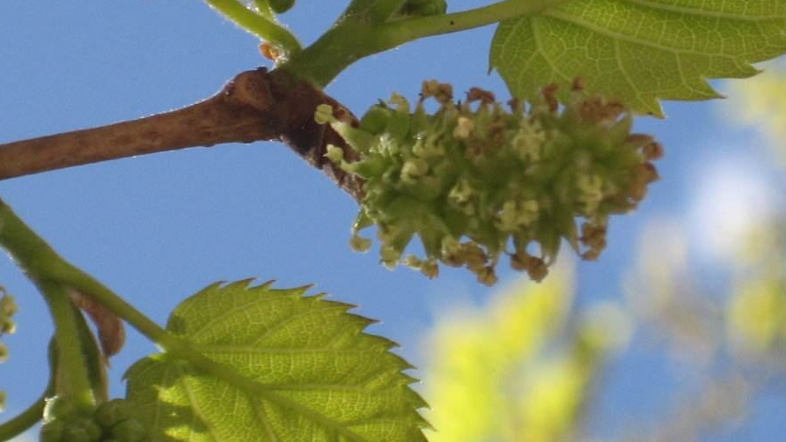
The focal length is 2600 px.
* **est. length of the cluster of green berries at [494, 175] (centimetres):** 2.1
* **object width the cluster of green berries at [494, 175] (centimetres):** 1.3
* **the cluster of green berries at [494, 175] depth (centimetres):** 17.7
